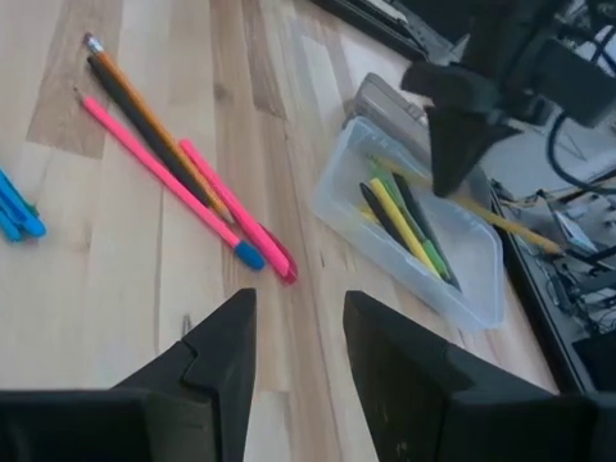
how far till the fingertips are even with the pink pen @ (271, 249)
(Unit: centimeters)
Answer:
19 cm.
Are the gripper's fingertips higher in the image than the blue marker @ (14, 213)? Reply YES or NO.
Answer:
NO.
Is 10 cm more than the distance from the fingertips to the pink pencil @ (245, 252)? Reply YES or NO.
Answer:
NO.
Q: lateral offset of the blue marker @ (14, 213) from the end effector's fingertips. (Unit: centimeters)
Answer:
14 cm to the left.
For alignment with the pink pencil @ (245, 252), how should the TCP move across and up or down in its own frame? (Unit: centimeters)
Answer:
2 cm to the left and 6 cm down.
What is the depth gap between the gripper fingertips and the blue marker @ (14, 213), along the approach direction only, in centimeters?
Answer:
12 cm.
